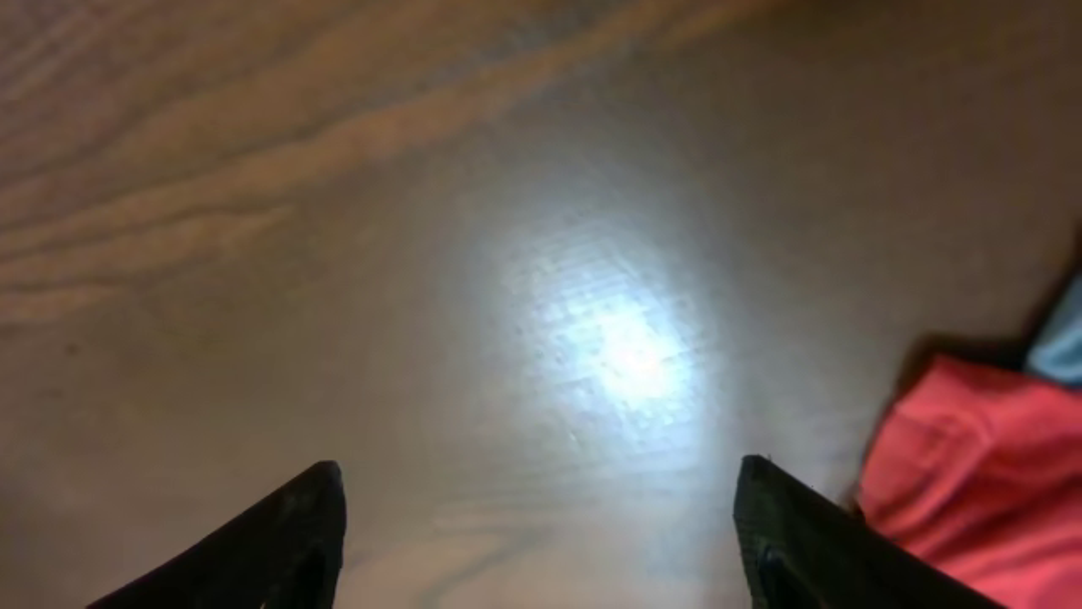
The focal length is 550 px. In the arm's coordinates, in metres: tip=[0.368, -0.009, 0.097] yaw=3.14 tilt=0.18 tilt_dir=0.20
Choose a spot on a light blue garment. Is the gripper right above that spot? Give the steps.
Light blue garment: pixel (1054, 361)
Where the gripper would land: (594, 265)
Error right in the image ≈ 0.140 m
Error up in the image ≈ -0.015 m
Image right, in the arm's axes = (cos(yaw), sin(yaw)) = (cos(3.14), sin(3.14)) = (-1.000, 0.002)
Image up, in the arm's axes = (-sin(yaw), cos(yaw)) = (-0.002, -1.000)
Move = error right × image right + error up × image up = 0.140 × (-1.000, 0.002) + (-0.015) × (-0.002, -1.000) = (-0.140, 0.015) m
New position = tip + move = (0.368, -0.009) + (-0.140, 0.015) = (0.228, 0.006) m
Length of the move = √((-0.140)² + 0.015²) = 0.141 m
Lined up (within 0.02 m)? 0.141 ≥ 0.02, so no
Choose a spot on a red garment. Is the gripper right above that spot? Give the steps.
Red garment: pixel (971, 479)
Where the gripper would land: (594, 265)
Error right in the image ≈ 0.131 m
Error up in the image ≈ -0.060 m
Image right, in the arm's axes = (cos(yaw), sin(yaw)) = (cos(3.14), sin(3.14)) = (-1.000, 0.002)
Image up, in the arm's axes = (-sin(yaw), cos(yaw)) = (-0.002, -1.000)
Move = error right × image right + error up × image up = 0.131 × (-1.000, 0.002) + (-0.060) × (-0.002, -1.000) = (-0.131, 0.060) m
New position = tip + move = (0.368, -0.009) + (-0.131, 0.060) = (0.237, 0.051) m
Length of the move = √((-0.131)² + 0.060²) = 0.144 m
Lined up (within 0.02 m)? 0.144 ≥ 0.02, so no
